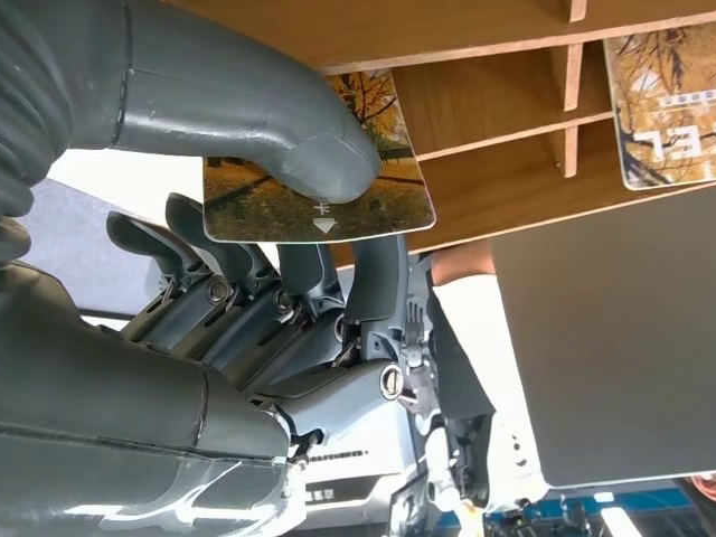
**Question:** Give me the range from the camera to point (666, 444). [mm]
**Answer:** Approximately 243 millimeters.

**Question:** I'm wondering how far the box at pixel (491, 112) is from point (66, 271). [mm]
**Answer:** Approximately 2889 millimeters.

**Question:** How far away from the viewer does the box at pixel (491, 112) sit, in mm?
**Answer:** Approximately 146 millimeters.

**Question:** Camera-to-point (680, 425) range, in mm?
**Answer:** Approximately 245 millimeters.

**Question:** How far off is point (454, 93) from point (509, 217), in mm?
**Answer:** Approximately 45 millimeters.

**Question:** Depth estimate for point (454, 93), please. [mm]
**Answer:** Approximately 151 millimeters.

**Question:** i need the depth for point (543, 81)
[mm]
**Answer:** Approximately 144 millimeters.

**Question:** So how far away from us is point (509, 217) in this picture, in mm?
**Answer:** Approximately 164 millimeters.

